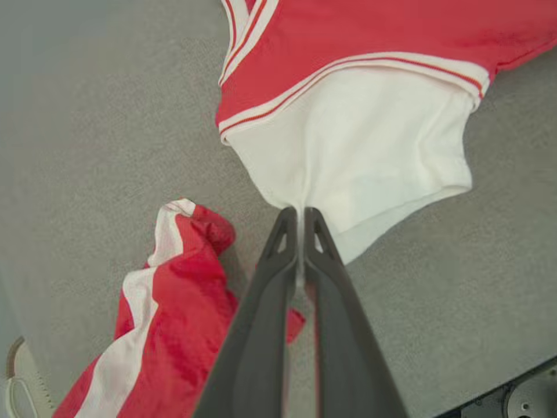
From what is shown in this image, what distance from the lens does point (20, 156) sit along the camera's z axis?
1.051 feet

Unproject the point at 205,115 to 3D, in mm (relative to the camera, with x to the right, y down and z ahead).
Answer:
(-68, -88, 266)

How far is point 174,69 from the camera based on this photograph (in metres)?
0.28

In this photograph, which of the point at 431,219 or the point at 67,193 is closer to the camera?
the point at 431,219

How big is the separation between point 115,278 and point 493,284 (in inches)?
12.97

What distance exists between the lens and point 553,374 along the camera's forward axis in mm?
209

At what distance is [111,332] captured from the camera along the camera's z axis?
0.27 meters

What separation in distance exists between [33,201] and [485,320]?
0.45 metres

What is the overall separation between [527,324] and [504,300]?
1.09 inches

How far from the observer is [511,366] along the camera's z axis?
213 millimetres

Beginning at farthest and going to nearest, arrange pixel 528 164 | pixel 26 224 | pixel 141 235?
1. pixel 26 224
2. pixel 141 235
3. pixel 528 164

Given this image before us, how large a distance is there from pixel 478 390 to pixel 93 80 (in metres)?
0.47

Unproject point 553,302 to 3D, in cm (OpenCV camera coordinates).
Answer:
(21.5, 7.4, 20.6)

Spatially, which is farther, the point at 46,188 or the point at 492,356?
the point at 46,188

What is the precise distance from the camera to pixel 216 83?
26.7 centimetres

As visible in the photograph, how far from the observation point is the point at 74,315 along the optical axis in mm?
286

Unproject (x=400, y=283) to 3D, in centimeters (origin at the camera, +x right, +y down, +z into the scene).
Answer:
(9.8, 6.0, 22.3)

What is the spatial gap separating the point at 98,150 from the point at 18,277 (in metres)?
0.17

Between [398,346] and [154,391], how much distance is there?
19.4 cm

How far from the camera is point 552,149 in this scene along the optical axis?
0.666 ft

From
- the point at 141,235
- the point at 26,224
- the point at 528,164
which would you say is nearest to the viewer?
the point at 528,164

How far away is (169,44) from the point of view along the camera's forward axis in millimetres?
288

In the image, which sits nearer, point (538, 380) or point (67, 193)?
point (538, 380)
